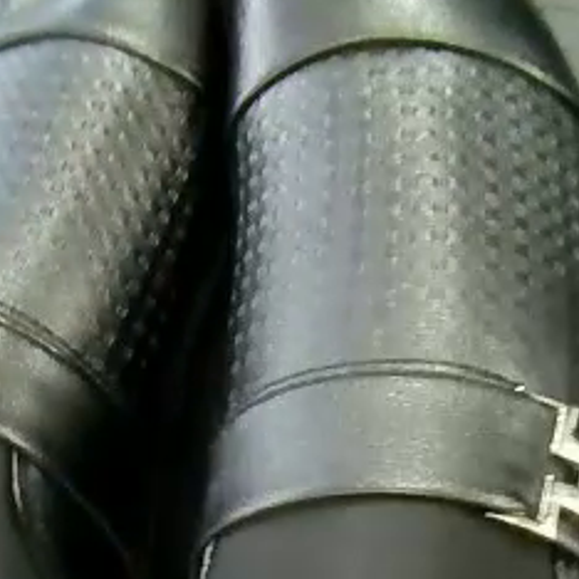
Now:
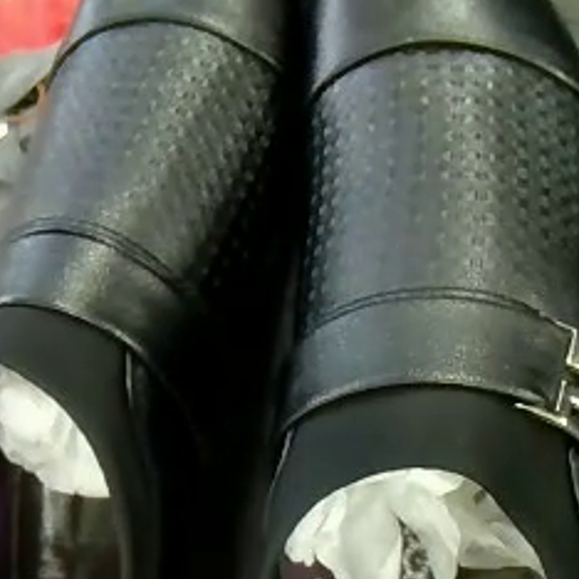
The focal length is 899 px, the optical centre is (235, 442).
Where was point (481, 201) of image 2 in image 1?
[440, 242]
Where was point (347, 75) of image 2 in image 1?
[275, 87]
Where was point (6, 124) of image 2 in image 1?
out of view
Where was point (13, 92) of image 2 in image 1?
out of view
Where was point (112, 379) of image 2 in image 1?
out of view
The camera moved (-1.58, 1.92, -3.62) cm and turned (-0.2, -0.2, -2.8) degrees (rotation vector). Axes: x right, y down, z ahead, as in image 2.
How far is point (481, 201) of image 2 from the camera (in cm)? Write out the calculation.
Match in image 1: (440, 242)
Lens distortion: too large to triangulate
Depth by eye ≈ 17.7 cm
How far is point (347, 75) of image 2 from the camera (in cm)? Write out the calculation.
Match in image 1: (275, 87)
Lens distortion: too large to triangulate
Depth by eye ≈ 20.2 cm
